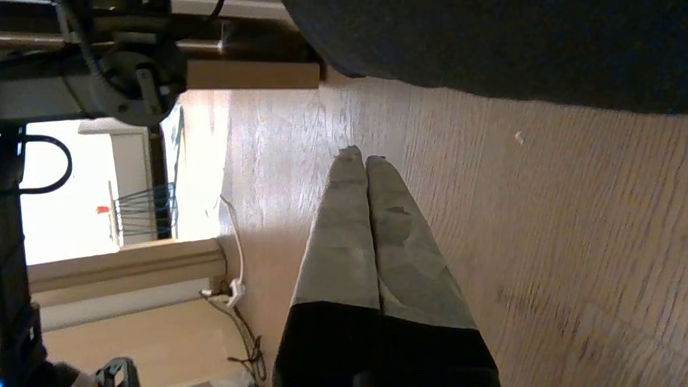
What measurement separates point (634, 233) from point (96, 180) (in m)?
3.272

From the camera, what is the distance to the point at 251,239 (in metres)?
1.205

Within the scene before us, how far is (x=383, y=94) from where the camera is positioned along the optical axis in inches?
21.74

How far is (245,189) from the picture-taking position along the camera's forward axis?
1208 millimetres

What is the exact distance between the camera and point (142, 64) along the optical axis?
0.329 metres

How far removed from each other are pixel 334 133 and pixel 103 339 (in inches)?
42.44

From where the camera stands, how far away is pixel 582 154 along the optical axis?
333 mm

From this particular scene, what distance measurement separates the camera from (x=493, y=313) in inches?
17.14

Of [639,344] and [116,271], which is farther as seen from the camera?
[116,271]

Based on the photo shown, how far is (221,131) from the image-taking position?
1398mm

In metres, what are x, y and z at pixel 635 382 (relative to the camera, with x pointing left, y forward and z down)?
(-0.218, 0.321, 0.141)

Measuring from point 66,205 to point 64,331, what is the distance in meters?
1.938

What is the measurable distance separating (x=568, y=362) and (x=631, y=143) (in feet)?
0.635

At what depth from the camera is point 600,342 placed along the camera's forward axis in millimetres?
339

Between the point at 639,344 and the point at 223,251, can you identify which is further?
the point at 223,251

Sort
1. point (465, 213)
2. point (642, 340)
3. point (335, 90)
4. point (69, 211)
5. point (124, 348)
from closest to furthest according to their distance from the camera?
point (642, 340) → point (465, 213) → point (335, 90) → point (124, 348) → point (69, 211)

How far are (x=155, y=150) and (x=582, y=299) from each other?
319.2 cm

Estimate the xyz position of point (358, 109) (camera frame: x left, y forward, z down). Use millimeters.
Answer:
(-21, 613, -124)

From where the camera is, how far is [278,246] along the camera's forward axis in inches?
39.56

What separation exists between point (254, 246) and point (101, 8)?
3.069 feet

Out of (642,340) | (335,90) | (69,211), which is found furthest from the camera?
(69,211)

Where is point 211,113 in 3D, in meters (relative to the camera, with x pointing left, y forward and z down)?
(0.492, 1.527, -0.297)
